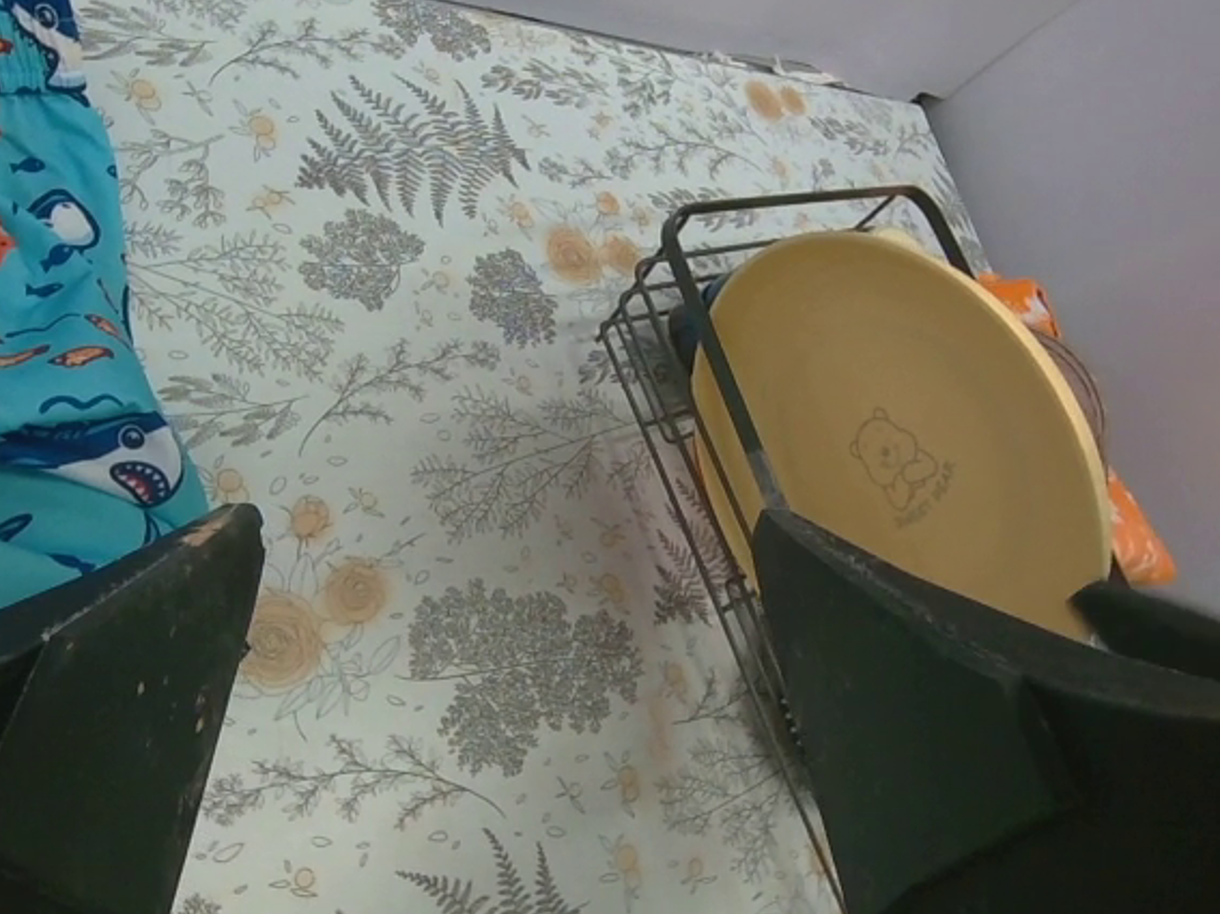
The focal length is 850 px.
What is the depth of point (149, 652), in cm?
10.5
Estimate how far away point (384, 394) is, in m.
0.420
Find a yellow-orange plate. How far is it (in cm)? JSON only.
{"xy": [926, 433], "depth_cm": 31.6}
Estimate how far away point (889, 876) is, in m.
0.098
